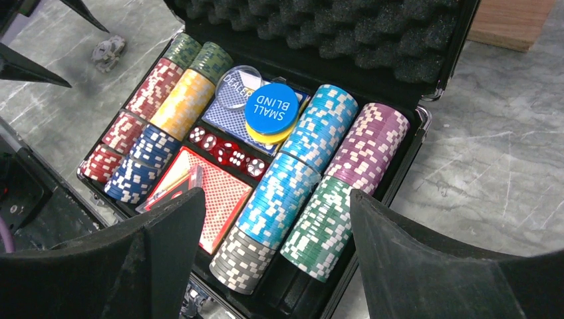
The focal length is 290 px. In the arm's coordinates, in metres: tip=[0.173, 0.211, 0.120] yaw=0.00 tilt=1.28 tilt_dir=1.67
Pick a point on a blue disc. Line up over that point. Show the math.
Blue disc: pixel (271, 107)
Going straight down, the gripper lands at: (308, 218)
Error right in the picture: about -0.031 m
Error up in the picture: about 0.100 m
Picture right, in the arm's axes = (cos(yaw), sin(yaw)) = (cos(0.00), sin(0.00)) = (1.000, 0.000)
Picture up, in the arm's axes = (-sin(yaw), cos(yaw)) = (0.000, 1.000)
Move = error right * picture right + error up * picture up = -0.031 * (1.000, 0.000) + 0.100 * (0.000, 1.000) = (-0.031, 0.100) m
Goal = tip + move = (0.173, 0.211) + (-0.031, 0.100) = (0.142, 0.311) m
Distance to move = sqrt((-0.031)^2 + 0.100^2) = 0.105 m
Lined up already (within 0.02 m)? 0.105 >= 0.02, so no
